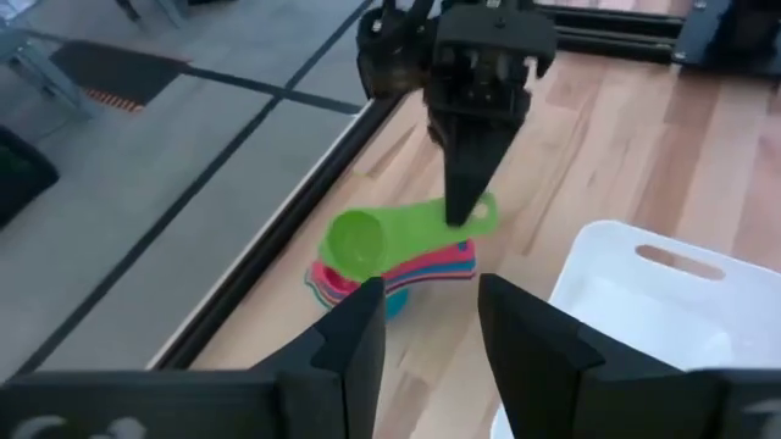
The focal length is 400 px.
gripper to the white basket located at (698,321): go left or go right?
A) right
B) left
A) right
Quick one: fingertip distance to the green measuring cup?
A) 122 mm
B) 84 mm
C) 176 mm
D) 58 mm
C) 176 mm
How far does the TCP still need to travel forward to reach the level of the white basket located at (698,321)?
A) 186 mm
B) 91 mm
A) 186 mm
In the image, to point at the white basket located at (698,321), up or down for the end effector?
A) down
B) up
A) down
